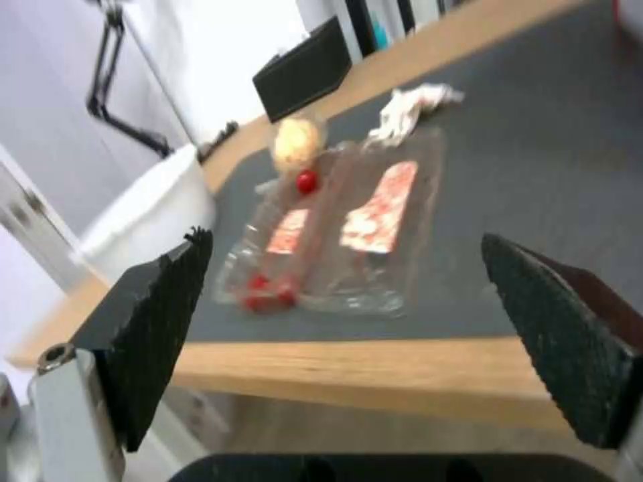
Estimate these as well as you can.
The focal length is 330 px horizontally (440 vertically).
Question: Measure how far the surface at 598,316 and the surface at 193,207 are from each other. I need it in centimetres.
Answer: About 50.2 cm.

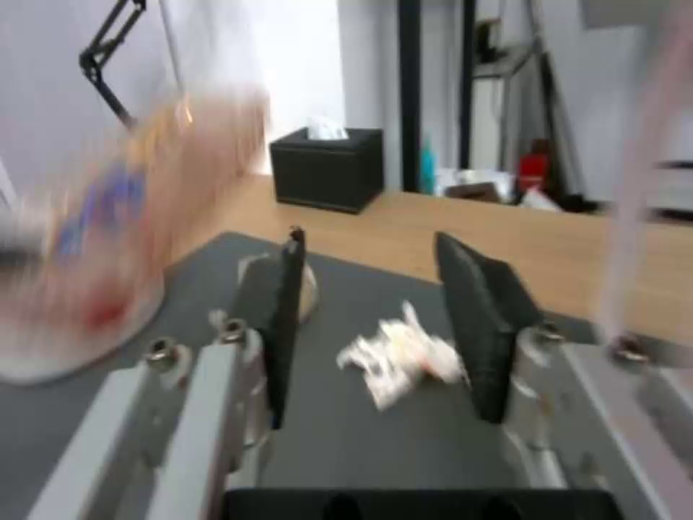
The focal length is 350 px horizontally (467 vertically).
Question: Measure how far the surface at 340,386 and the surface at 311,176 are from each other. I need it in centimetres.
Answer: About 40.3 cm.

